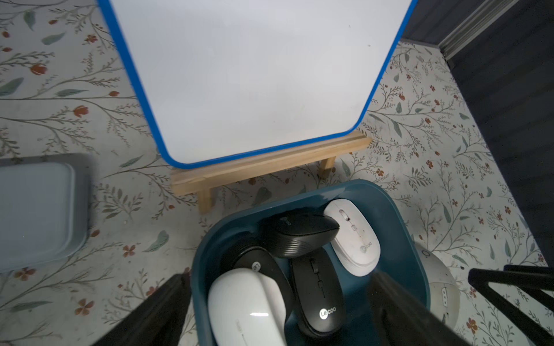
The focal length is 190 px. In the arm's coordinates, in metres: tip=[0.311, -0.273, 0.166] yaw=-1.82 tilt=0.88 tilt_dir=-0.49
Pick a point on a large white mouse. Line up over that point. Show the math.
Large white mouse: at (248, 302)
Where the gripper would land: (247, 269)
Offset right in the image ~ 0.001 m
Offset up in the image ~ -0.025 m
Image right, in the arm's axes = (cos(yaw), sin(yaw)) = (cos(-1.82), sin(-1.82)) = (-0.247, -0.969)
Image up, in the arm's axes = (-sin(yaw), cos(yaw)) = (0.969, -0.247)
Move = offset right * image right + offset up * image up = 0.001 * (-0.247, -0.969) + (-0.025) * (0.969, -0.247) = (-0.024, 0.005) m
Goal = tip + move = (0.311, -0.273) + (-0.024, 0.005) = (0.287, -0.268) m
Length of the move = sqrt((-0.024)**2 + 0.005**2) = 0.025 m
Lined up already (within 0.02 m)? 0.025 >= 0.02, so no
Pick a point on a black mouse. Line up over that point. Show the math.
Black mouse: at (318, 297)
Where the gripper would land: (247, 269)
Offset right in the image ~ 0.085 m
Offset up in the image ~ -0.029 m
Image right, in the arm's axes = (cos(yaw), sin(yaw)) = (cos(-1.82), sin(-1.82)) = (-0.247, -0.969)
Image up, in the arm's axes = (-sin(yaw), cos(yaw)) = (0.969, -0.247)
Move = offset right * image right + offset up * image up = 0.085 * (-0.247, -0.969) + (-0.029) * (0.969, -0.247) = (-0.049, -0.075) m
Goal = tip + move = (0.311, -0.273) + (-0.049, -0.075) = (0.262, -0.348) m
Length of the move = sqrt((-0.049)**2 + (-0.075)**2) = 0.090 m
Lined up already (within 0.02 m)? 0.090 >= 0.02, so no
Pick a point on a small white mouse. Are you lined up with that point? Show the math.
Small white mouse: at (353, 239)
Where the gripper would land: (247, 269)
Offset right in the image ~ 0.141 m
Offset up in the image ~ 0.030 m
Image right, in the arm's axes = (cos(yaw), sin(yaw)) = (cos(-1.82), sin(-1.82)) = (-0.247, -0.969)
Image up, in the arm's axes = (-sin(yaw), cos(yaw)) = (0.969, -0.247)
Move = offset right * image right + offset up * image up = 0.141 * (-0.247, -0.969) + 0.030 * (0.969, -0.247) = (-0.006, -0.144) m
Goal = tip + move = (0.311, -0.273) + (-0.006, -0.144) = (0.305, -0.417) m
Length of the move = sqrt((-0.006)**2 + (-0.144)**2) = 0.144 m
Lined up (within 0.02 m)? 0.144 >= 0.02, so no
